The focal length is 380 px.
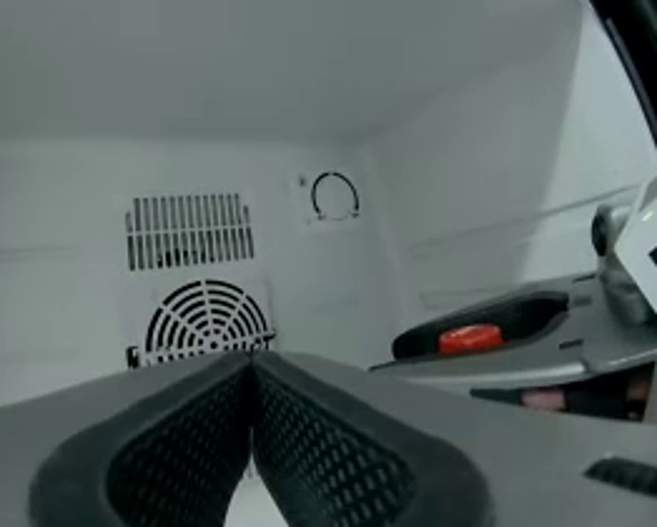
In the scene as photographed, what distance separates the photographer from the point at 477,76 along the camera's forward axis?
23.5cm

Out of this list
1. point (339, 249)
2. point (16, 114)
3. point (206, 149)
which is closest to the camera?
point (16, 114)

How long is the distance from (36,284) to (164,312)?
79 mm

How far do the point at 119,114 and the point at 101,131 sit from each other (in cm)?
2.7

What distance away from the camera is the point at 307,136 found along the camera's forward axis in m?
0.283

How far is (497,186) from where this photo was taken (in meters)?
0.256

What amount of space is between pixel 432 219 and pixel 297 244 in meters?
0.109

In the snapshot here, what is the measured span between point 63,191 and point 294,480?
0.670 ft

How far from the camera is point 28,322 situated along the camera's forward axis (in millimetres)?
179

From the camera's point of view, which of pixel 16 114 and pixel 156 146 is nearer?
pixel 16 114

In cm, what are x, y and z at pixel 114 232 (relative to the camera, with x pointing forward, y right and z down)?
(21.2, -13.2, -1.5)

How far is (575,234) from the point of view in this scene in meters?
0.222

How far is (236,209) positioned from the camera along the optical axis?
0.263 m

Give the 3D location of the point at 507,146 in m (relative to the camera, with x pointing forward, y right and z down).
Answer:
(0.243, 0.122, -0.072)

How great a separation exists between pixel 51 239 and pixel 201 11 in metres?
0.162

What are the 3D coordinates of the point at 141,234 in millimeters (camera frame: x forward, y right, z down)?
(222, -117, -14)

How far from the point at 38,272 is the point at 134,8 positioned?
162 millimetres

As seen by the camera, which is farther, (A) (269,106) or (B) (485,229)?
(B) (485,229)

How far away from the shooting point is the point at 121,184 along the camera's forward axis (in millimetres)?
215

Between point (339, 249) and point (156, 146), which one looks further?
point (339, 249)

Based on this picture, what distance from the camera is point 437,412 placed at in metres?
0.083

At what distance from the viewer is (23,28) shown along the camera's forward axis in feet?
0.313

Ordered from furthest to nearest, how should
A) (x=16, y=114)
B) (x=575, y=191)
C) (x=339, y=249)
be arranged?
(x=339, y=249) → (x=575, y=191) → (x=16, y=114)
